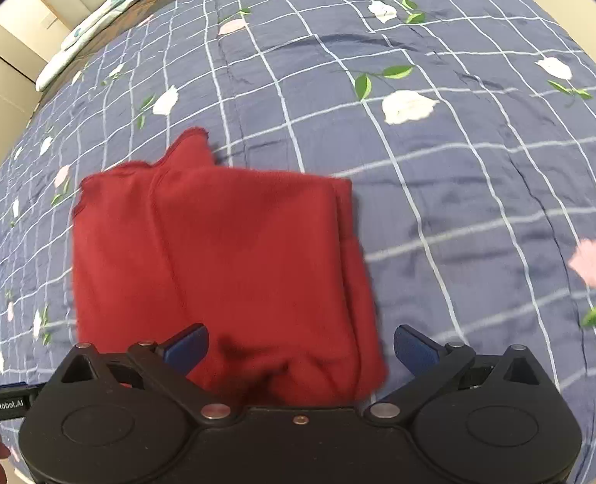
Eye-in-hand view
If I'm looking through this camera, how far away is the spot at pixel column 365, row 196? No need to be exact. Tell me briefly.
Depth: 21 cm.
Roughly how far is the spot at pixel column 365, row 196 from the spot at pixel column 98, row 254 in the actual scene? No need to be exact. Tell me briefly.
~23 cm
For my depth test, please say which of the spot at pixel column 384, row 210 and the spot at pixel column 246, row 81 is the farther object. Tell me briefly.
The spot at pixel column 246, row 81, I'd say.
